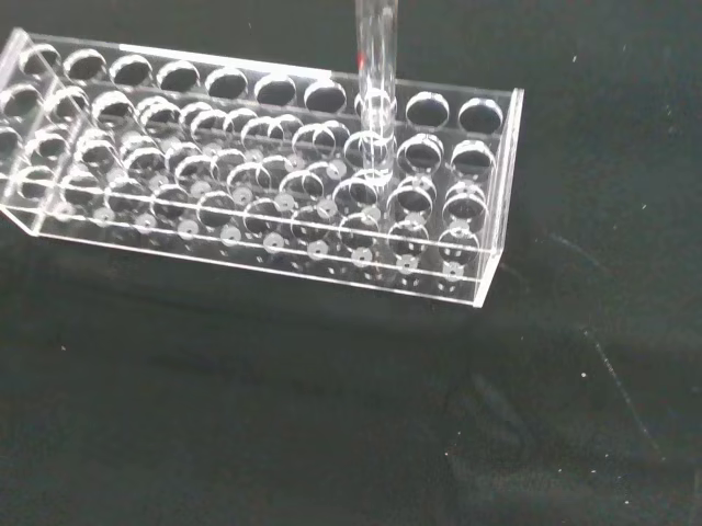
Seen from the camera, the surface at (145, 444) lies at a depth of 321 mm.
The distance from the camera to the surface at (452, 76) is 397 mm.
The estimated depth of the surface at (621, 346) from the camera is 329 mm.
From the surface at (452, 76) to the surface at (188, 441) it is 251 mm.
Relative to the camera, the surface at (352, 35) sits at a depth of 411 mm.
